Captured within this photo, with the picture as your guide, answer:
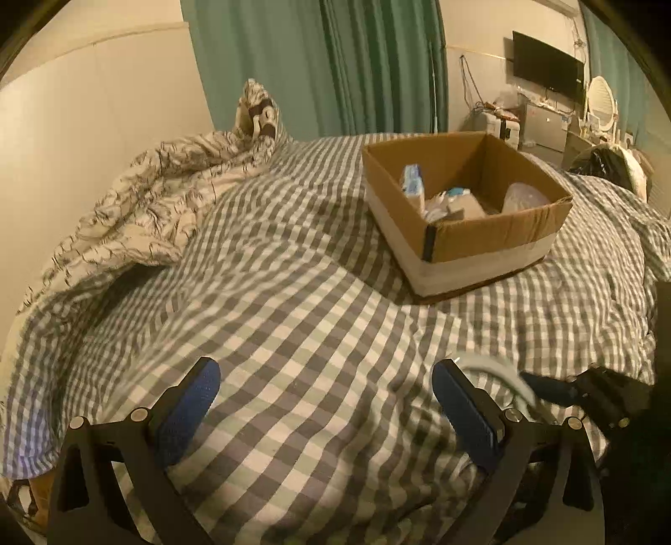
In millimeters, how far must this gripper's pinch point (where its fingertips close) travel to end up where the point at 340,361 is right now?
23

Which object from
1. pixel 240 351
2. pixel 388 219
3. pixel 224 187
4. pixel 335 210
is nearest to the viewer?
pixel 240 351

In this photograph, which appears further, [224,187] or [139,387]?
[224,187]

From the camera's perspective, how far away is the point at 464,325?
0.756ft

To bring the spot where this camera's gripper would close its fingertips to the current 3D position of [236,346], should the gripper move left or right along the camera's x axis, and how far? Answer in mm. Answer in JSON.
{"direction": "left", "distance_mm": 50}

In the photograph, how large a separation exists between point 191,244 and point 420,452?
402 millimetres

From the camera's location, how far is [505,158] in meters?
0.27

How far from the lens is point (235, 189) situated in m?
0.39

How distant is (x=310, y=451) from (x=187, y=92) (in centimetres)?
81.7

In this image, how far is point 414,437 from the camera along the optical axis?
0.466 ft

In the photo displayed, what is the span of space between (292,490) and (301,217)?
317 mm

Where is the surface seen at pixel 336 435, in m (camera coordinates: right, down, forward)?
(0.006, 0.075, 0.116)

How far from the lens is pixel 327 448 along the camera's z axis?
107 millimetres

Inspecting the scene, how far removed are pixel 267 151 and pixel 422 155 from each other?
289 mm

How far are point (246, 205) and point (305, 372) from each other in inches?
11.77

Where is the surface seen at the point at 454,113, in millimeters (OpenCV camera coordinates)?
(1060, -1423, 1566)

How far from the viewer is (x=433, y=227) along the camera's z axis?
182 millimetres

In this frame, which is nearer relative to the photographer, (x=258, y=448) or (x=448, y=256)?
(x=258, y=448)

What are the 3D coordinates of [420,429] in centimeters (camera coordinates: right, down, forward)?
(6.4, 9.6, 14.6)

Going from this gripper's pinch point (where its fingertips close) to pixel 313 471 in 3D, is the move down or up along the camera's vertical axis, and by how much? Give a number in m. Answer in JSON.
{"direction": "down", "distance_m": 0.048}

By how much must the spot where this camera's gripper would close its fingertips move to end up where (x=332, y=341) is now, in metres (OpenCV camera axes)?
(0.005, -0.001, 0.028)

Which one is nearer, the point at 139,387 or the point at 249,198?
the point at 139,387

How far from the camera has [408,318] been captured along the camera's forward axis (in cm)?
23.1

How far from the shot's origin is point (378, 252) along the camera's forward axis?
0.968ft

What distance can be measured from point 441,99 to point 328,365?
2.31m

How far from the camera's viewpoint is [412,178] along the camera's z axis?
0.796 ft

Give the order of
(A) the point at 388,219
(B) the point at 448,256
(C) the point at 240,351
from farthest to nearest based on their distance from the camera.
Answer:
(A) the point at 388,219, (B) the point at 448,256, (C) the point at 240,351
